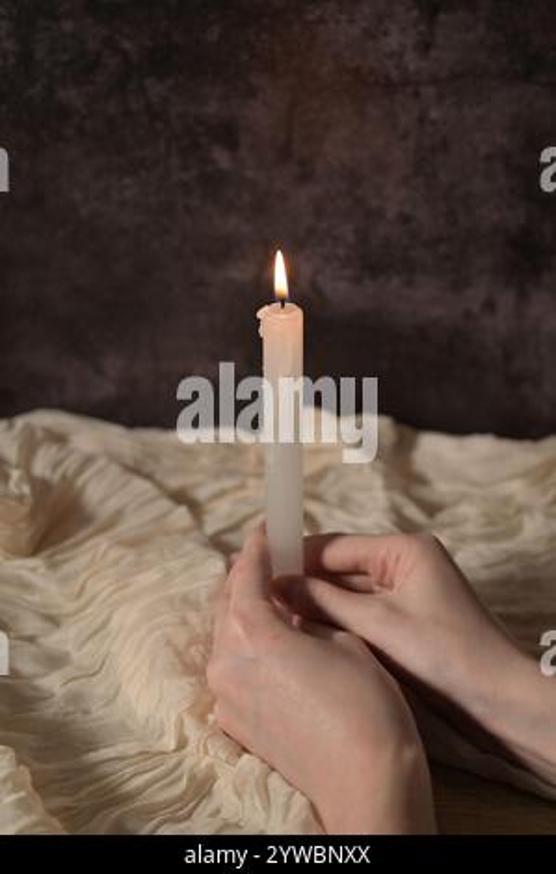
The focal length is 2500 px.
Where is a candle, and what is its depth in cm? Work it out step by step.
Pixel: (279, 449)
Edges: (279, 251), (287, 571)
Size in the image = sqrt((287 - 279)^2 + (571 - 251)^2) = 320 px
Physical size ≈ 17.0 cm
Distance = focal length * physical size / size in the image = 2500 * 17.0 / 320 = 132.8 cm
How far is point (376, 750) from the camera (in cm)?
124.0
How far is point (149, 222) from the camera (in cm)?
166.1
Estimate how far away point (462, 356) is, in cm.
168.4
